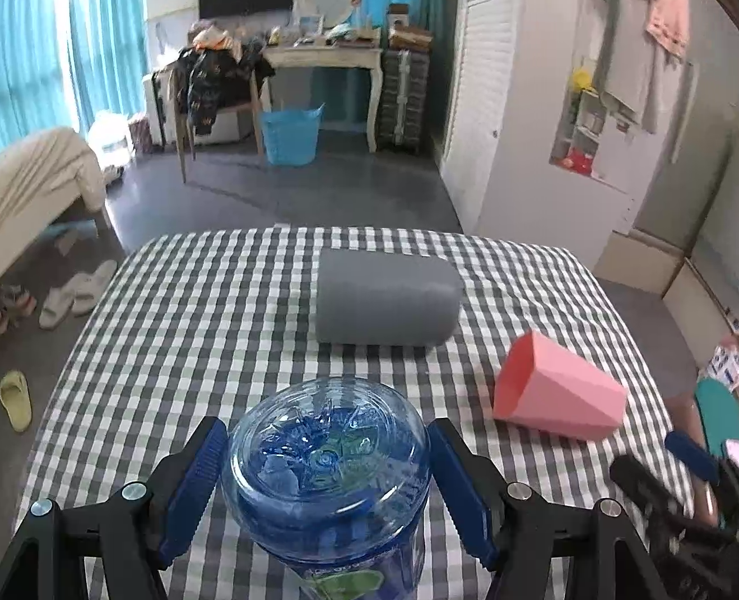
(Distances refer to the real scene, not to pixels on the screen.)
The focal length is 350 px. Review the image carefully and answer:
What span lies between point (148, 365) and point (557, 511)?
277mm

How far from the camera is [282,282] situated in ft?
1.034

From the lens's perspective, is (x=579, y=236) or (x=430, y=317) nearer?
(x=430, y=317)

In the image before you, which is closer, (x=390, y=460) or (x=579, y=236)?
(x=390, y=460)

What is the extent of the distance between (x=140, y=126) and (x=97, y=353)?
270.8 cm

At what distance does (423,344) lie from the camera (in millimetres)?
258

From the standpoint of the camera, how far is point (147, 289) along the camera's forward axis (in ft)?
0.952

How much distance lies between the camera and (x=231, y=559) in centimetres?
14.2

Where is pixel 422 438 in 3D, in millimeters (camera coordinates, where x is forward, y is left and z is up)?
(100, -17, -42)

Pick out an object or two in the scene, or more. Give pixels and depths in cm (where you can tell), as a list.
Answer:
- checkered table (204, 331): 26.2 cm
- grey cup (386, 298): 22.9 cm
- clear blue plastic cup (333, 488)

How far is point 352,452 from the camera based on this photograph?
0.306ft

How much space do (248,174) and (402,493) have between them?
1.947 meters

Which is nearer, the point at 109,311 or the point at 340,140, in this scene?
the point at 109,311

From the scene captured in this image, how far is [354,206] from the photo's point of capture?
1.566 m

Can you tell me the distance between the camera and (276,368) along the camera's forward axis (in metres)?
0.246

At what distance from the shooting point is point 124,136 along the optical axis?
77.16 inches

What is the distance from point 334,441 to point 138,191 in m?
2.135

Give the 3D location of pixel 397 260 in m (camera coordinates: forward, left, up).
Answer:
(0.245, -0.020, 0.028)
